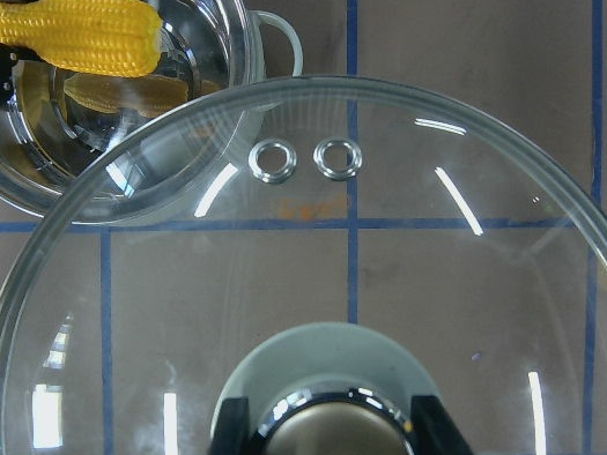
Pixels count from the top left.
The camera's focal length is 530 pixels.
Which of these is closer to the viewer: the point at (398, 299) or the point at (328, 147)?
the point at (328, 147)
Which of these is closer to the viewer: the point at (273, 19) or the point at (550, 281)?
the point at (273, 19)
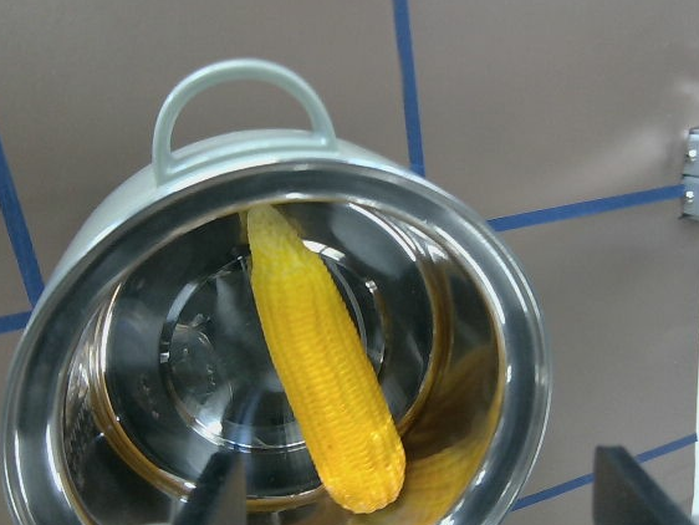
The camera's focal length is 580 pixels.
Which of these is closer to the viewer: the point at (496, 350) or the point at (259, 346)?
the point at (496, 350)
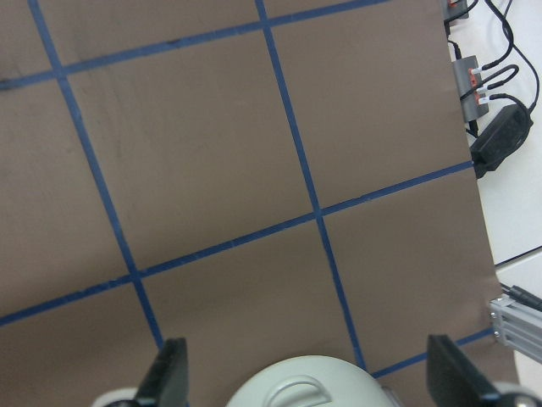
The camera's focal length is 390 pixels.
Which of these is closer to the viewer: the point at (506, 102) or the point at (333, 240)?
the point at (333, 240)
